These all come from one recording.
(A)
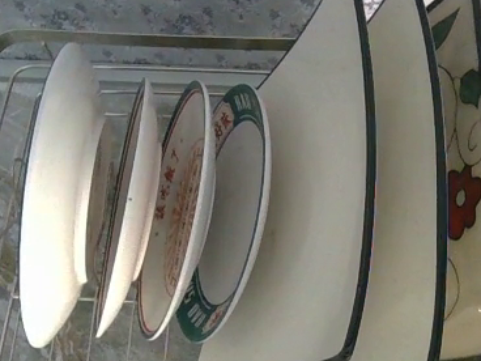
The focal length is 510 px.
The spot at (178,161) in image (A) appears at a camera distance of 39cm.
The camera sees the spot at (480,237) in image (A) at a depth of 23cm.
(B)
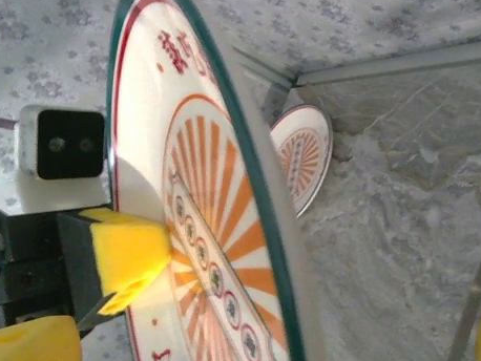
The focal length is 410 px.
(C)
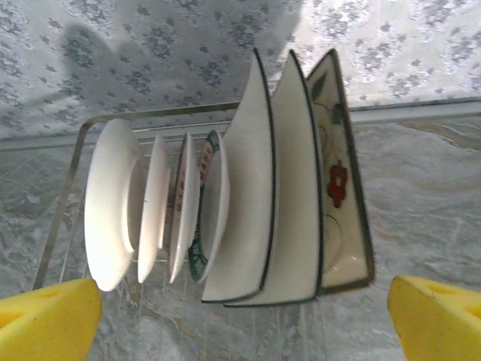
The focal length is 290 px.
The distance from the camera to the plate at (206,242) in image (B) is 14cm.
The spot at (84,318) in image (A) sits 43cm from the camera.
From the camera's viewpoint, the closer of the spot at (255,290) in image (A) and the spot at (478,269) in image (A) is the spot at (478,269) in image (A).
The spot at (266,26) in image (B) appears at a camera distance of 61cm.
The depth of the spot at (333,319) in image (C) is 37cm.
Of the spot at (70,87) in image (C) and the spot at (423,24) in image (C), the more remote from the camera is the spot at (70,87) in image (C).
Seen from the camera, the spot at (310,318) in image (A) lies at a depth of 25cm.
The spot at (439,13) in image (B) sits 41cm from the camera.
